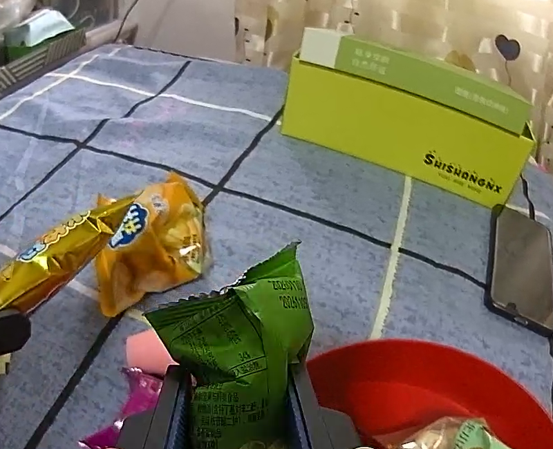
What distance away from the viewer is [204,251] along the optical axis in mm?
299

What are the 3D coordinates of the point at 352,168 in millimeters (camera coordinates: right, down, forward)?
(81, -60, 447)

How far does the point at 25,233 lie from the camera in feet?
1.045

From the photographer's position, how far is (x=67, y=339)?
25.3 centimetres

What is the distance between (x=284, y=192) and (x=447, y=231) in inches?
6.44

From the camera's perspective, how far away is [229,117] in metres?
0.497

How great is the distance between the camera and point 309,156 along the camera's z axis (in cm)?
45.2

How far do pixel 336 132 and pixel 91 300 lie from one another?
309 millimetres

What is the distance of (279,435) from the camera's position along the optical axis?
10.4 centimetres

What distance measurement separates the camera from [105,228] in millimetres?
186

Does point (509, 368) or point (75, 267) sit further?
point (509, 368)

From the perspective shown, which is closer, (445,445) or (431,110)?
(445,445)

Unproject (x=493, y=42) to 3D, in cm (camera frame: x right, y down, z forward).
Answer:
(36.4, -30.7, 59.6)

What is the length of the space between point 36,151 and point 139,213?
22.4 cm

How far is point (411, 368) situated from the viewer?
242mm

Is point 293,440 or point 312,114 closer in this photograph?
point 293,440

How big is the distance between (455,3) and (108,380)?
2.433 ft

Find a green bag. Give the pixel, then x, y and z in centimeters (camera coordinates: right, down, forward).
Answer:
(240, 347), at (-0.9, 3.0, 10.2)
